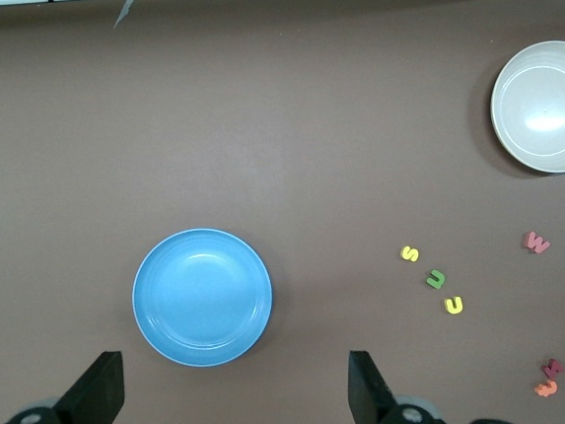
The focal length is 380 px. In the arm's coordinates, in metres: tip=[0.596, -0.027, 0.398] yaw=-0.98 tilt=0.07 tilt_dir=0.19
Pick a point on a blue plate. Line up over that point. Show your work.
Blue plate: at (202, 286)
Spot straight below the gripper: (247, 252)
Error right in the image: about -0.068 m
Error up in the image: about -0.051 m
Image right, in the arm's axes = (cos(yaw), sin(yaw)) = (cos(-0.98), sin(-0.98)) = (0.557, -0.830)
Image up, in the arm's axes = (-sin(yaw), cos(yaw)) = (0.830, 0.557)
Move = error right * image right + error up * image up = -0.068 * (0.557, -0.830) + (-0.051) * (0.830, 0.557) = (-0.080, 0.028) m
New position = tip + move = (0.596, -0.027) + (-0.080, 0.028) = (0.516, 0.001) m
Distance to move = sqrt((-0.080)^2 + 0.028^2) = 0.085 m
Lined up already (within 0.02 m)? 0.085 >= 0.02, so no
